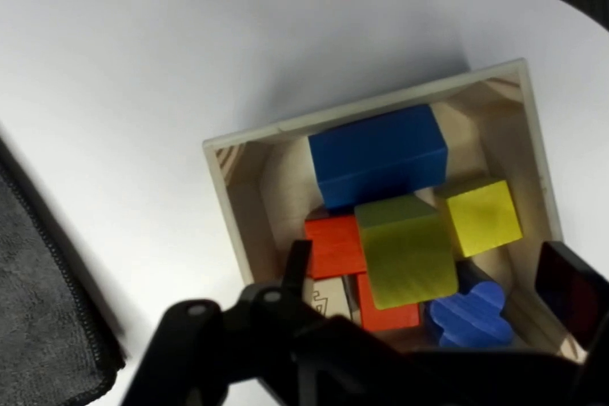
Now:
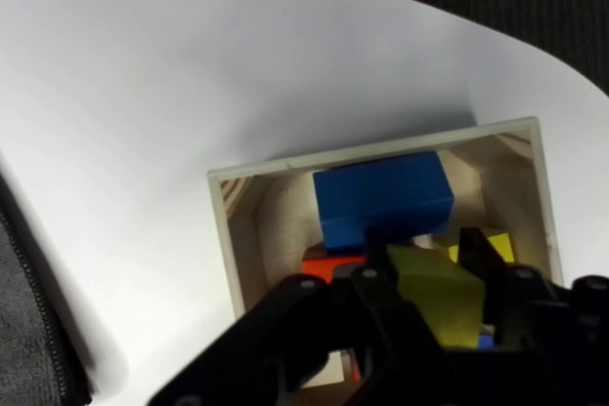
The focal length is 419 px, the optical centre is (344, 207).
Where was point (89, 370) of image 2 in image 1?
[120, 337]
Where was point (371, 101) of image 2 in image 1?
[362, 59]
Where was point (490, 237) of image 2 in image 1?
[487, 186]
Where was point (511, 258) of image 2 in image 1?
[509, 204]
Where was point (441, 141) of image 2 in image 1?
[428, 92]
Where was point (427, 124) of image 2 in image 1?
[421, 77]
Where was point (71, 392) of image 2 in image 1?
[104, 357]
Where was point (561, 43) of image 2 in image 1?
out of view
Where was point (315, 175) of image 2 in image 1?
[310, 137]
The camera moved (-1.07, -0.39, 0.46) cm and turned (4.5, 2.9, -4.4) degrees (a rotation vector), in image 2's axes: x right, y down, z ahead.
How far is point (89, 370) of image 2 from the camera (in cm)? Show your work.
Same point in image 1: (120, 337)
Lens distortion: small
Corrected for the turn = (120, 337) rotated by (-4.5, -2.9, 4.4) degrees = (74, 359)
Parallax in x = 74 − 89 = -15 px
Pixels from centre = 74 − 344 = -270 px
Depth = (focal length × move right − pixels from centre × move ahead) / parallax = (419 × (-1.07) − (-270) × 0.46) / (-15) = (-448.33 − (-124.2)) / (-15) = -324.13 / (-15) = 21.6 cm
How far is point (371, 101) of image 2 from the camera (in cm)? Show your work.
Same point in image 1: (362, 59)
Lens distortion: small
Corrected for the turn = (362, 59) rotated by (-4.5, -2.9, 4.4) degrees = (350, 96)
Parallax in x = 350 − 371 = -21 px
Pixels from centre = 350 − 344 = 6 px
Depth = (focal length × move right − pixels from centre × move ahead) / parallax = (419 × (-1.07) − 6 × 0.46) / (-21) = (-448.33 − 2.76) / (-21) = -451.09 / (-21) = 21.5 cm
